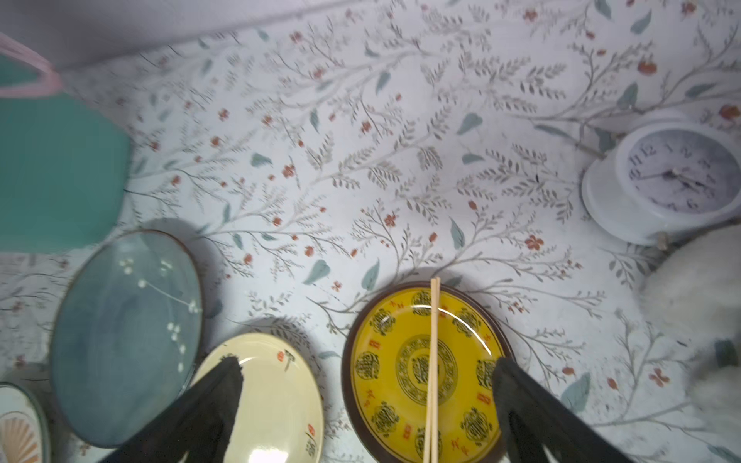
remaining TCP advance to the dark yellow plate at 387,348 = 11.4 cm
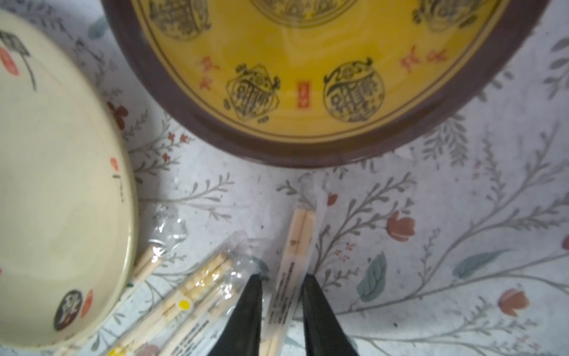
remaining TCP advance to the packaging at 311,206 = 1.4 cm
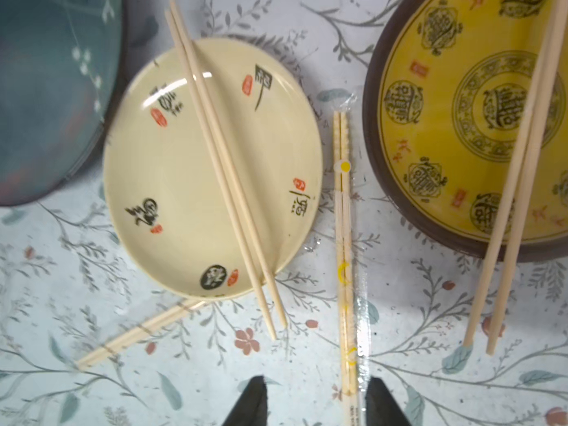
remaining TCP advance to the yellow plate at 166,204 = 11.9 cm
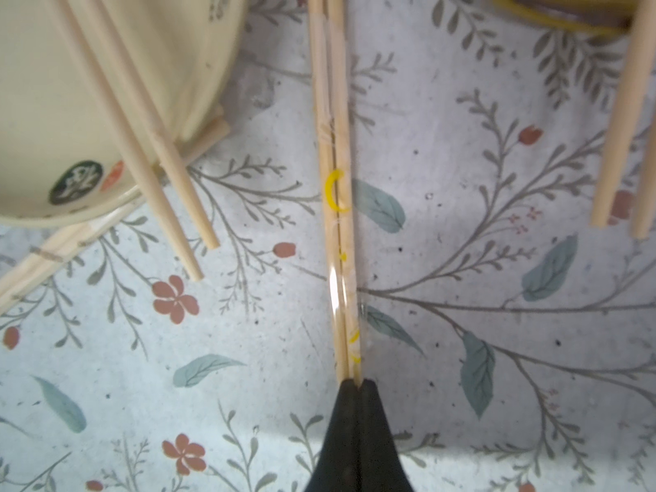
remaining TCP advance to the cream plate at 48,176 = 2.9 cm
